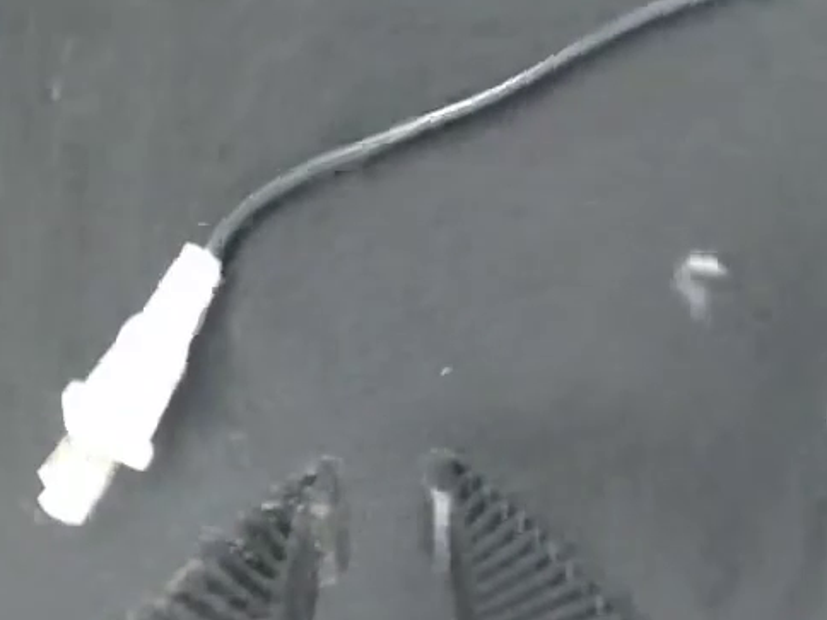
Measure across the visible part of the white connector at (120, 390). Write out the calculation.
Actual size ~ 5.5 cm
Edges: (70, 523), (168, 268)
Apparent size = sqrt((168 - 70)**2 + (523 - 268)**2) = 273 px
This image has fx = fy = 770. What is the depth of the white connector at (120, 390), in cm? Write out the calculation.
Depth = focal length * actual size / apparent size = 770 * 5.5 / 273 = 15.5 cm
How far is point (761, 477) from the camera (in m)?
0.176
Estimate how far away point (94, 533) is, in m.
0.157
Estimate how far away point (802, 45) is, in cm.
15.0
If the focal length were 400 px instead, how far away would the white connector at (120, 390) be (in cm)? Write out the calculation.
Depth = focal length * actual size / apparent size = 400 * 5.5 / 273 = 8.1 cm
